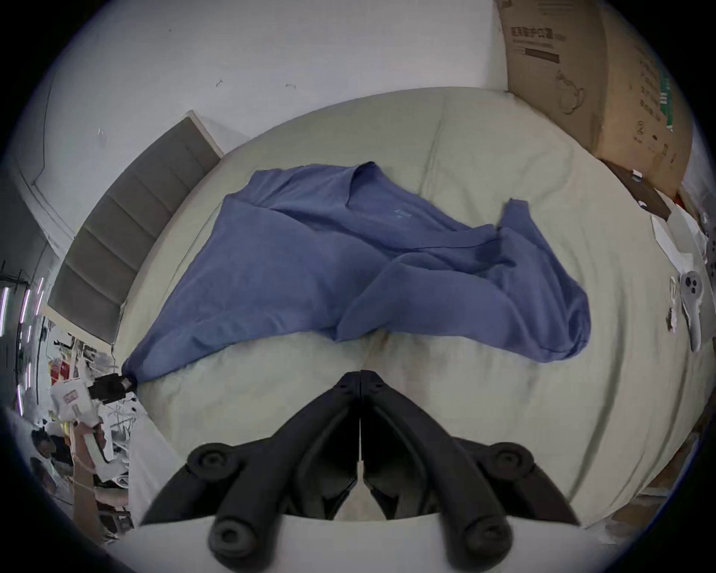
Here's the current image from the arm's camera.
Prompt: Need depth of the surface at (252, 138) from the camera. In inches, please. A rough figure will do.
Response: Approximately 34 in.

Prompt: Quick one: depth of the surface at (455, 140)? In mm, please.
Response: About 292 mm.

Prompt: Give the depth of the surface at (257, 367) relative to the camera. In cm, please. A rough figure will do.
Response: Approximately 19 cm.

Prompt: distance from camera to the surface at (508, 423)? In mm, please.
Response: It's roughly 108 mm from the lens.

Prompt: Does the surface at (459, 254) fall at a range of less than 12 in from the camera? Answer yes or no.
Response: yes

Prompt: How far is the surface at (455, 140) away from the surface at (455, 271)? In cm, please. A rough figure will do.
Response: Roughly 29 cm.

